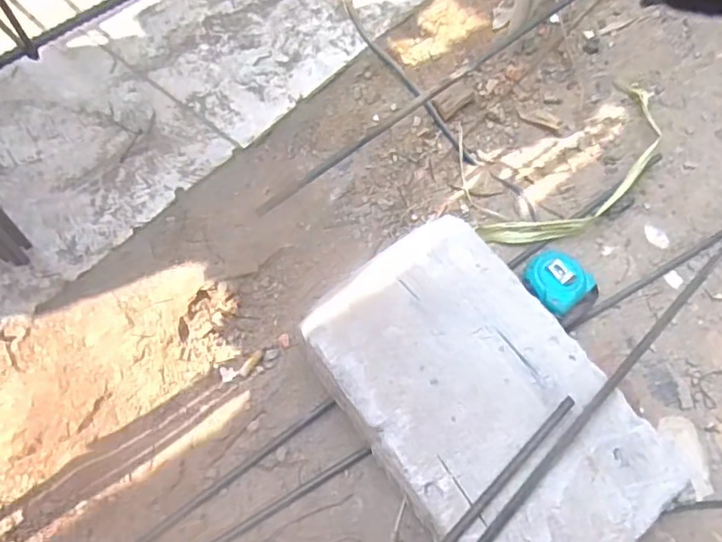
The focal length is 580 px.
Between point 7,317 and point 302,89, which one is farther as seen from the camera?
point 302,89

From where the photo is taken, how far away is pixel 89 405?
1.853 feet

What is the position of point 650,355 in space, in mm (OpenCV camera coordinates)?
(315, 92, 632)

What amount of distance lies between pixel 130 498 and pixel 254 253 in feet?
0.894

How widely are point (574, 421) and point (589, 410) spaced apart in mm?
17

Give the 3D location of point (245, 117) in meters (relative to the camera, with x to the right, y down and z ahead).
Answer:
(-0.141, -0.187, 0.712)

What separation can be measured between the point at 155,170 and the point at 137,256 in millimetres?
112

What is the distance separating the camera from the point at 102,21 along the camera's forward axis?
31.08 inches

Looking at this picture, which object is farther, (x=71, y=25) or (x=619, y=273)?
(x=71, y=25)

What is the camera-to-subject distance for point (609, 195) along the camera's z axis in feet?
2.397

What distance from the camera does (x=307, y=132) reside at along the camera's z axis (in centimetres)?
72.5

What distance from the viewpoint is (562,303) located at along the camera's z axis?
0.632 meters

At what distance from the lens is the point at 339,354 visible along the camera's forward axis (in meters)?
0.519

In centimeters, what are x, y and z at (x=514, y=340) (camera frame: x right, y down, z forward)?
(13.9, 6.3, 52.8)

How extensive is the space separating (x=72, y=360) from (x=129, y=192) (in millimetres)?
197

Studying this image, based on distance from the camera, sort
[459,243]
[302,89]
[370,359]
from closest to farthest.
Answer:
[370,359] < [459,243] < [302,89]

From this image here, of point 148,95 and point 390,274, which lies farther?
point 148,95

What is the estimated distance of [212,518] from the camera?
1.816 feet

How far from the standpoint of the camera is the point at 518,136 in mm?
788

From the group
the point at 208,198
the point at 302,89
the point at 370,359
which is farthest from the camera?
the point at 302,89

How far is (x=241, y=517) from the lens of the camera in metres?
0.557

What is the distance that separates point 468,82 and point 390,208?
224 millimetres

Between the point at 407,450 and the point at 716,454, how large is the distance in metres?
0.337
